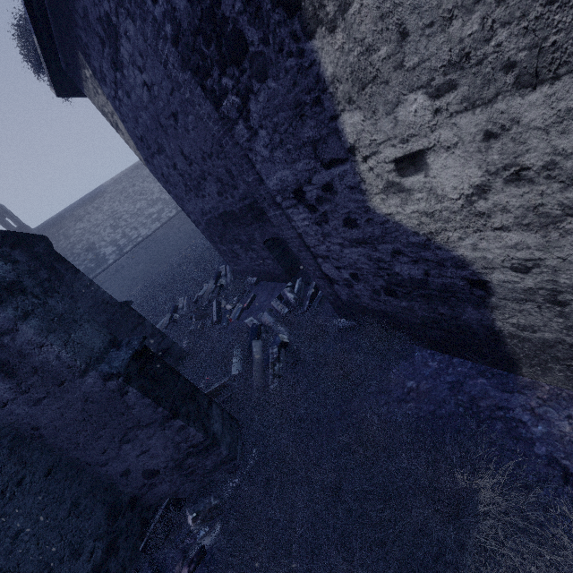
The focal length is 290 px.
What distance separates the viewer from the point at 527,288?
2.11 metres

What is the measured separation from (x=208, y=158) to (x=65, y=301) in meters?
3.73

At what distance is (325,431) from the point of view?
364cm

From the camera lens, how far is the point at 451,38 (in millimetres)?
1424

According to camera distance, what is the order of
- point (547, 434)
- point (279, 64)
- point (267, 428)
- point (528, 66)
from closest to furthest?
1. point (528, 66)
2. point (279, 64)
3. point (547, 434)
4. point (267, 428)

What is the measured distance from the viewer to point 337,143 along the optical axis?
92.5 inches

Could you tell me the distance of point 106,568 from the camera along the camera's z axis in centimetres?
312

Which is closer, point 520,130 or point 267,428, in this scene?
point 520,130

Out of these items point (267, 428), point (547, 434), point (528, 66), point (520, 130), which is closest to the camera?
point (528, 66)

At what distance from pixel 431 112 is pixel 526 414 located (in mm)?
2694

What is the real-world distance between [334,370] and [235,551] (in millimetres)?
2118

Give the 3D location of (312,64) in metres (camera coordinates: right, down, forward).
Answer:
(0.18, -1.57, 2.02)

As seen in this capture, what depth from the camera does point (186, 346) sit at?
684cm

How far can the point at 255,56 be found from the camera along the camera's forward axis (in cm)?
230

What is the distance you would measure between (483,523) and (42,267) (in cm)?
696

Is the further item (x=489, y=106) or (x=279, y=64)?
(x=279, y=64)

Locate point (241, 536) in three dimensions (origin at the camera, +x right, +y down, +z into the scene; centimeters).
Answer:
(-47, 261, 299)

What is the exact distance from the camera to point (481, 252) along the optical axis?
7.08 ft

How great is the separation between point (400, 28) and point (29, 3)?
22.9ft

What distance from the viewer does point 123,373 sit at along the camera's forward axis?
2881 millimetres

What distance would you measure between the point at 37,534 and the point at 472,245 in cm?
476

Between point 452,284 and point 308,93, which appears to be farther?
point 452,284

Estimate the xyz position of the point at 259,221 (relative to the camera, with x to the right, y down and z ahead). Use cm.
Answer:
(-58, -139, 612)
